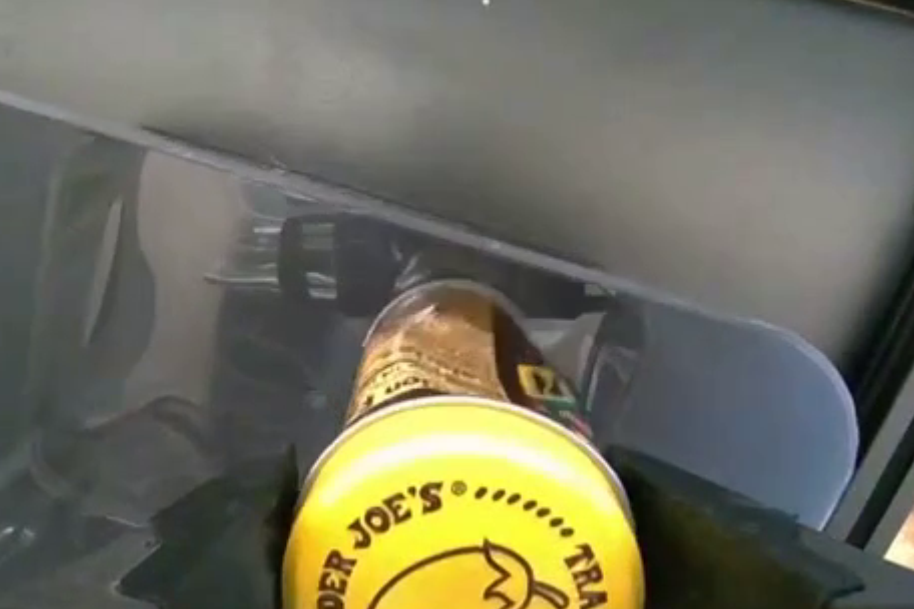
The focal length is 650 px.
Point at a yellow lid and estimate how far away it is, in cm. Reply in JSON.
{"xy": [466, 587], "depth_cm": 8.5}
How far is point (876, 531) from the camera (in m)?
0.204
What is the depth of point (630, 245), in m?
0.187
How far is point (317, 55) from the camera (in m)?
0.178
